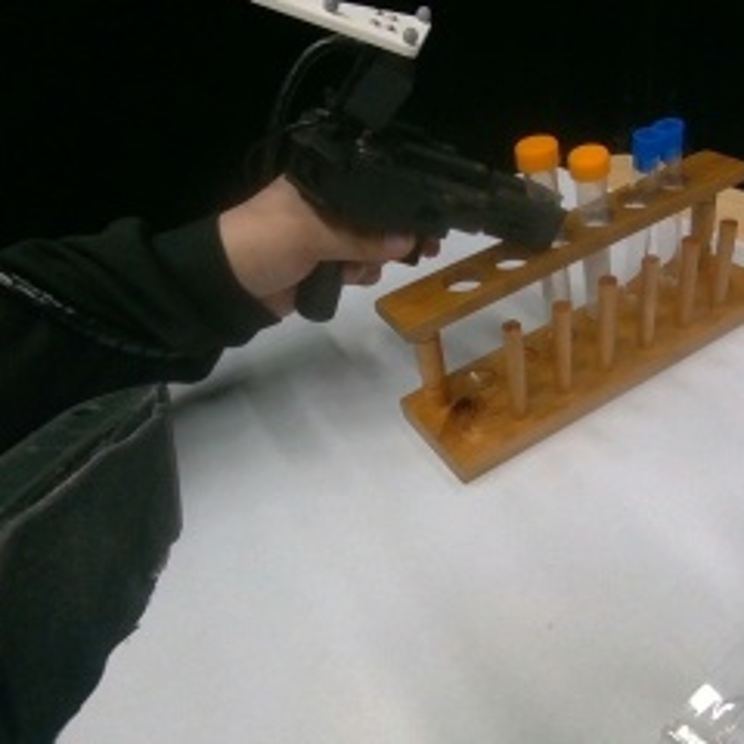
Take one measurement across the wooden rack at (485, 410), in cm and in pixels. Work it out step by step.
Real span ~ 21.3 cm
Edges: (400, 402), (735, 234)
Span in pixels = sqrt((735 - 400)**2 + (402 - 234)**2) = 375 px
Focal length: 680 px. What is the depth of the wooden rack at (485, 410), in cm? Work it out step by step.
Depth = focal length * real span / span in pixels = 680 * 21.3 / 375 = 38.6 cm
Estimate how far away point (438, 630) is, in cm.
29.1
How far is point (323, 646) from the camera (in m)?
0.294
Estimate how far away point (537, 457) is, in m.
0.360
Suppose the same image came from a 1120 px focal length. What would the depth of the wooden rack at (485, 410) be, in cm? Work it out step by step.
Depth = focal length * real span / span in pixels = 1120 * 21.3 / 375 = 63.6 cm
